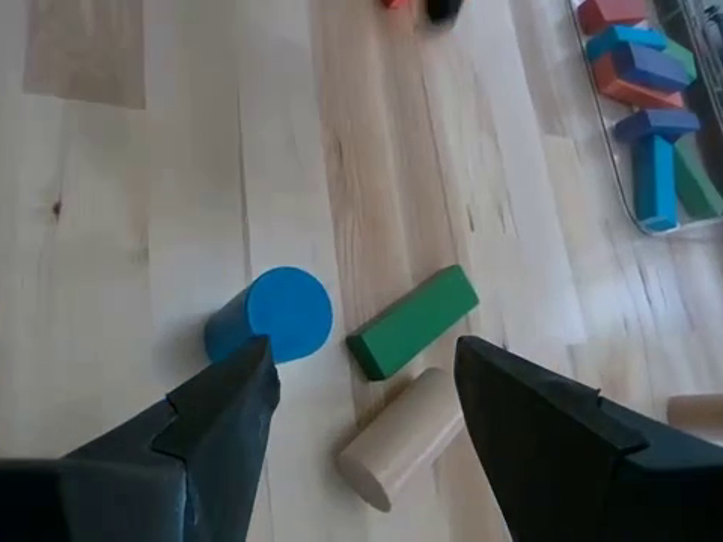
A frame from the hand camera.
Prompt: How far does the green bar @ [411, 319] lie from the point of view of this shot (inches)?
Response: 9.3 inches

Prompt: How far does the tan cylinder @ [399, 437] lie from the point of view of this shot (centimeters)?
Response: 20.3 centimeters

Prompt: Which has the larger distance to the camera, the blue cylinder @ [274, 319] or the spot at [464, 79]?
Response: the spot at [464, 79]

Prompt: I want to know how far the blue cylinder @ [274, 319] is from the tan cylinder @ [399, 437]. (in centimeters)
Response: 8.7 centimeters

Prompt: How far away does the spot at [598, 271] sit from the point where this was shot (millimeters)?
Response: 345 millimeters

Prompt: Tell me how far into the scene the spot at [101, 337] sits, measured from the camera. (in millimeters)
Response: 176 millimeters

